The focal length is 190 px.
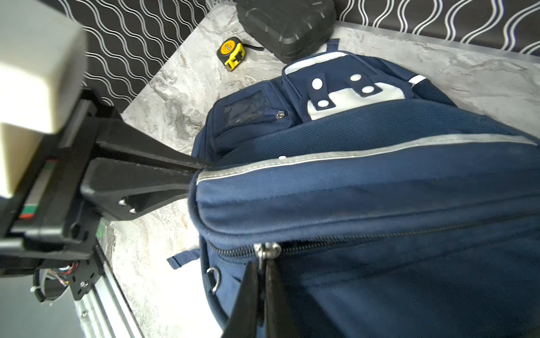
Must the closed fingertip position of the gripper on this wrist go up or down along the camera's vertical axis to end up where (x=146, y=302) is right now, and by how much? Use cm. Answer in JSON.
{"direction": "down", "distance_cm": 18.0}

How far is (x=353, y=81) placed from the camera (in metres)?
0.276

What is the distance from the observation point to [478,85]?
0.306m

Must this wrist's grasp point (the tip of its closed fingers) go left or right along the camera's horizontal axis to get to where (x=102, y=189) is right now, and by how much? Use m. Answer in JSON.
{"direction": "left", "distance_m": 0.101}

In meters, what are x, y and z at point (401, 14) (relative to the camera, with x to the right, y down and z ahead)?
(0.289, -0.293, 0.391)

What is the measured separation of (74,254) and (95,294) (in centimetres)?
38.0

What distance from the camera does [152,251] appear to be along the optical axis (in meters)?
0.378

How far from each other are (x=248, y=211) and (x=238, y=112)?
23.1 cm

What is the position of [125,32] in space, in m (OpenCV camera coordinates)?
(-0.417, -0.378, 0.573)

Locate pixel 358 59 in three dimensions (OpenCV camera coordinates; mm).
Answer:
(150, -157, 297)

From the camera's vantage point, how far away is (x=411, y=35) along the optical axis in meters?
0.378

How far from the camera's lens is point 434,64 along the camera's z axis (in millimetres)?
340

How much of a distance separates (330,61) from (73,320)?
0.658 m

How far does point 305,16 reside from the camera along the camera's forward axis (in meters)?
0.389

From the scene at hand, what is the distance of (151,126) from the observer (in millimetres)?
518

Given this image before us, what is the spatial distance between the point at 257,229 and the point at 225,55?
0.487 meters

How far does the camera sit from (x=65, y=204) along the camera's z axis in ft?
0.353

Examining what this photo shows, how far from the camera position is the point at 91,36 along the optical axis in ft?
1.701

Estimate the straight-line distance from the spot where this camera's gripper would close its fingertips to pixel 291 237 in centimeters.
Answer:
2.2

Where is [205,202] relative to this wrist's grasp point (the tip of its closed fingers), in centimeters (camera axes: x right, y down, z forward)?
(-3.6, -3.0, 2.2)

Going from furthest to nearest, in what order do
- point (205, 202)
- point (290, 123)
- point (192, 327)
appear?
point (192, 327) > point (290, 123) > point (205, 202)

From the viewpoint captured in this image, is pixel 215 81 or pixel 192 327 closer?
pixel 192 327

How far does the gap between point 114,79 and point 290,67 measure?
595 mm

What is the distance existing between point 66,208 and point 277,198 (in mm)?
122

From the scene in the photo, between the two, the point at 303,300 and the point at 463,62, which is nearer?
the point at 303,300

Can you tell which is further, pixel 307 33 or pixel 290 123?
pixel 307 33

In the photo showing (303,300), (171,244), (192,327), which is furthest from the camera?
(171,244)
